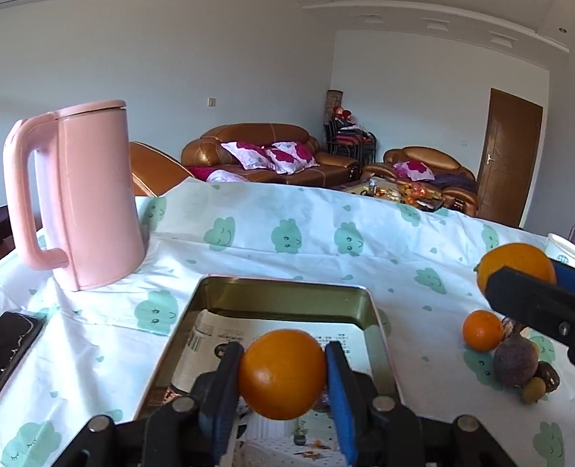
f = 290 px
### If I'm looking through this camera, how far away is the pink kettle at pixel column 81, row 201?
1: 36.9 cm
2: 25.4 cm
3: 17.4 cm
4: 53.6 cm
2

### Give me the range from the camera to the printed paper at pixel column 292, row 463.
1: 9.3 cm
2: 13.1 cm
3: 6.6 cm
2

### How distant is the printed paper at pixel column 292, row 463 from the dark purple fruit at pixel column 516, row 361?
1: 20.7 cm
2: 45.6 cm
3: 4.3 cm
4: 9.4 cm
1

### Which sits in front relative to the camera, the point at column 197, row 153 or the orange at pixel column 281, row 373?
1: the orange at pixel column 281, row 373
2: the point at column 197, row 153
1

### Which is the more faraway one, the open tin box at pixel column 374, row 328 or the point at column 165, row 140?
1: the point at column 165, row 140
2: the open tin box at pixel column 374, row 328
1

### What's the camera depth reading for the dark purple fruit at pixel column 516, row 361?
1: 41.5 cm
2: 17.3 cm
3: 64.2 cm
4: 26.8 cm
2

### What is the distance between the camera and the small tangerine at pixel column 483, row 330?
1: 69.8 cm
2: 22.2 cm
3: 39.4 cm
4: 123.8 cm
2

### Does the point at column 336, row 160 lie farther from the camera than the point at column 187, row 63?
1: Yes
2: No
1

